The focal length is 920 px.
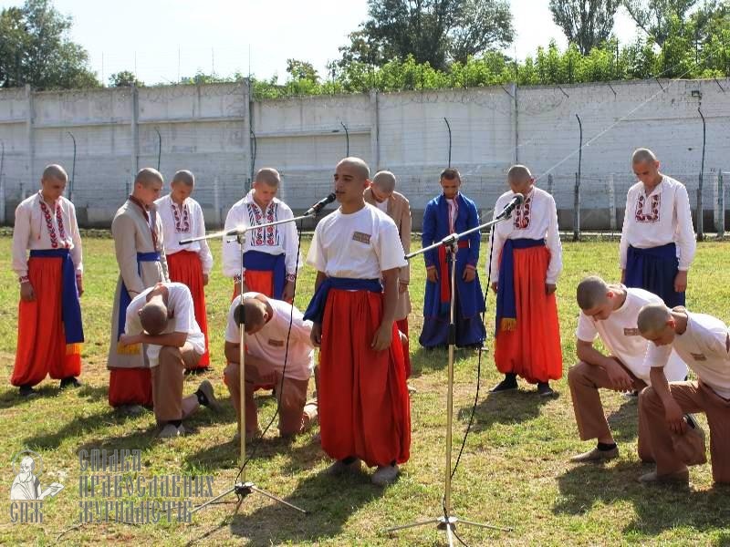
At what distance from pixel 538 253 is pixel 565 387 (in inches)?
47.2

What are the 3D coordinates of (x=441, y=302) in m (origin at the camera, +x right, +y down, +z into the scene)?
(0.83, 0.31, 10.08)

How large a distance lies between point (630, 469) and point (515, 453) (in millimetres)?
807

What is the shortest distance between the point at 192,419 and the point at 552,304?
325cm

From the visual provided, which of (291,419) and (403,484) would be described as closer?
(403,484)

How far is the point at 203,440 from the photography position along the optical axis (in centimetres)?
674

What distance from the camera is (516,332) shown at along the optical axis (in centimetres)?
814

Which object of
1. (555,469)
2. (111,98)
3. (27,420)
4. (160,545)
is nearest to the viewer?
(160,545)

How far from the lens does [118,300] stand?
786 cm

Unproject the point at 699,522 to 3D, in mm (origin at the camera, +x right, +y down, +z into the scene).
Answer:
(1750, 1306, 4832)

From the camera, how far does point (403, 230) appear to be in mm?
8742

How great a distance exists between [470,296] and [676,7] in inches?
1525

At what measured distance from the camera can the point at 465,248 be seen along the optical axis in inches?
378

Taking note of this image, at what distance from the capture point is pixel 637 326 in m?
5.49

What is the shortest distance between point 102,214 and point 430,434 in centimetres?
2522

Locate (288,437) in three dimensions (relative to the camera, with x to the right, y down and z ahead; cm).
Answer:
(-55, 118, 668)

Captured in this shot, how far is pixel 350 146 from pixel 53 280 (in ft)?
64.3

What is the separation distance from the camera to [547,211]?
8.00 metres

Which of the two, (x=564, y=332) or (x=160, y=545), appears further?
(x=564, y=332)

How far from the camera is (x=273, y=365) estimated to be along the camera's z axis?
265 inches

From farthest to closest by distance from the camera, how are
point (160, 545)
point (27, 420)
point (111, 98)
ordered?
point (111, 98), point (27, 420), point (160, 545)

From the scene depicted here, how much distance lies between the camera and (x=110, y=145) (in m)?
30.3

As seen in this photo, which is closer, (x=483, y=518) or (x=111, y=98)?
(x=483, y=518)
